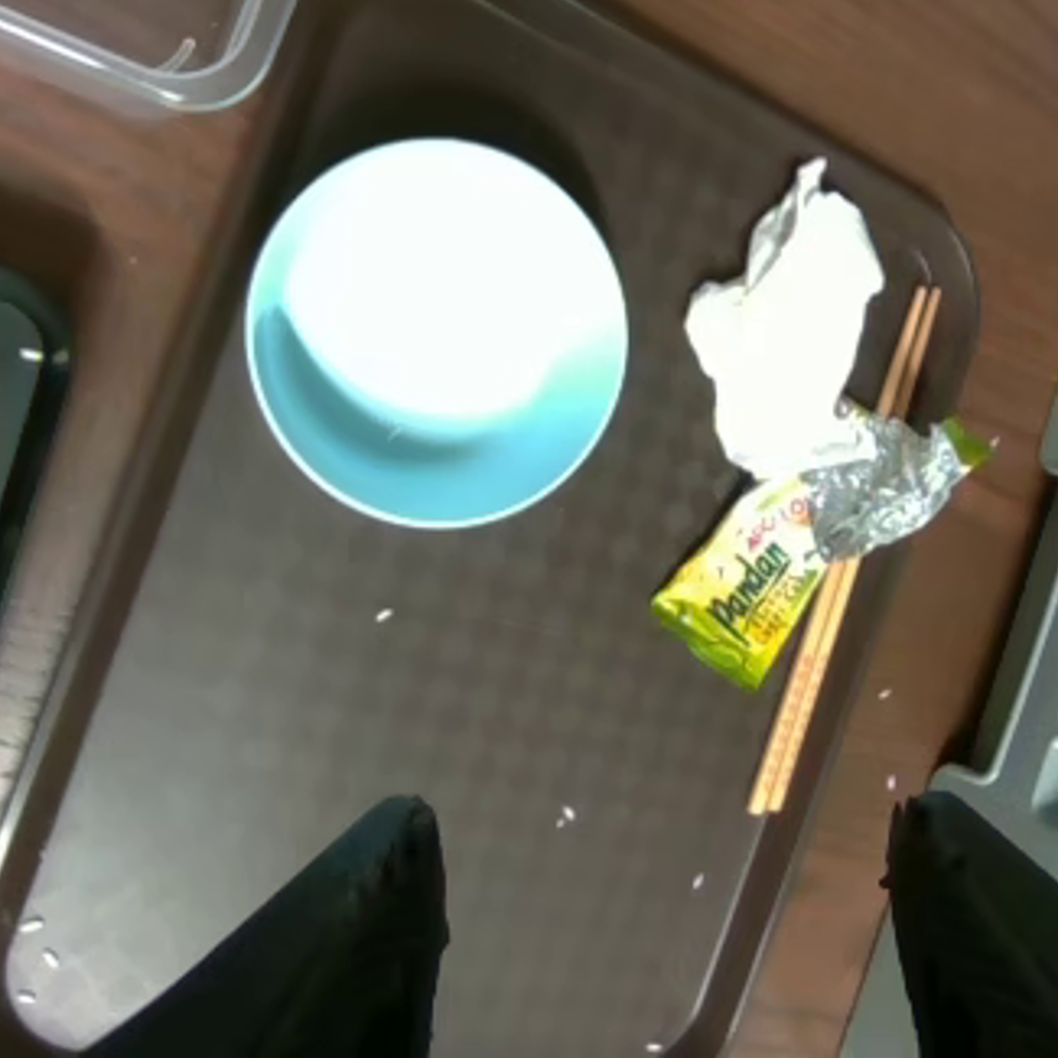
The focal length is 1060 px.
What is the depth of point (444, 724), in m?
0.393
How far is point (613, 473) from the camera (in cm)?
41.2
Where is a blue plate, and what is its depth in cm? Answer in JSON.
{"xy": [424, 476], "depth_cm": 36.2}
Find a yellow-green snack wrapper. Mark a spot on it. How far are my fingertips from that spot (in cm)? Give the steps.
Where the fingertips would meet: at (658, 848), depth ~ 9.5 cm
Yellow-green snack wrapper: at (730, 603), depth ~ 43.5 cm
Ahead = object depth - fingertip depth = 43.5 - 9.5 = 34.0 cm
Right of the fingertips ~ 2.6 cm
Down from the fingertips ~ 2.0 cm
Total distance = sqrt(ahead**2 + right**2 + down**2) = sqrt(34.0**2 + 2.6**2 + 2.0**2) = 34.2 cm
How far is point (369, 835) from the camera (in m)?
0.084
